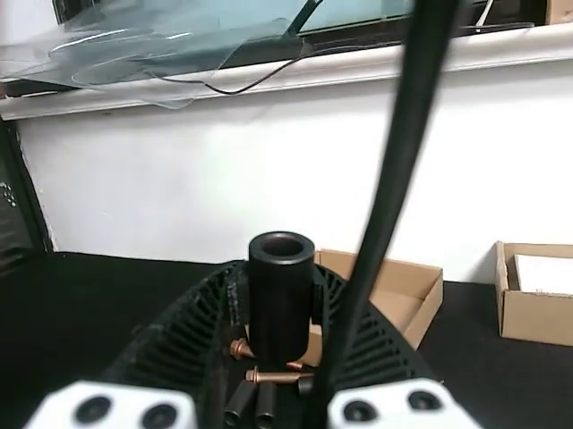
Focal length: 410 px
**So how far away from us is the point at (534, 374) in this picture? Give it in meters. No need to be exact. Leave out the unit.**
0.34

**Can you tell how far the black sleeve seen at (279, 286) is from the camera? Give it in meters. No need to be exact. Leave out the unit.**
0.12

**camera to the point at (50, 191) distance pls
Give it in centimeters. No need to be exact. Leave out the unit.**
68

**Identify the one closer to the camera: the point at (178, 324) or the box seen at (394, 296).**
point at (178, 324)

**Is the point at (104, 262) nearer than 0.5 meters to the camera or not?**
no

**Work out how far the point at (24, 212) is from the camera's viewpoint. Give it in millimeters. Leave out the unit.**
675

